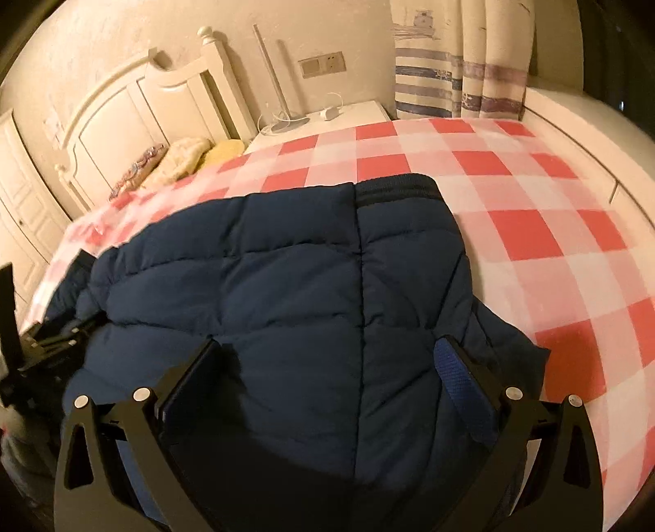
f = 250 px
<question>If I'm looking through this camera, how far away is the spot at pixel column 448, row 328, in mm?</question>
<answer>111 millimetres</answer>
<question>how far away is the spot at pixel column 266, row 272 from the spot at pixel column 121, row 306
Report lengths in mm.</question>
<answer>126 millimetres</answer>
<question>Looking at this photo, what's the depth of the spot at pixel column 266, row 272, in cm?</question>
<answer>13.6 centimetres</answer>
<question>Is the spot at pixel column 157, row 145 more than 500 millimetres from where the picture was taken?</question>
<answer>yes</answer>
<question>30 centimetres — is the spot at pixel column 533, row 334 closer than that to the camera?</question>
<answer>yes</answer>
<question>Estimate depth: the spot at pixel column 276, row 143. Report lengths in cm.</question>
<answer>77.4 centimetres</answer>
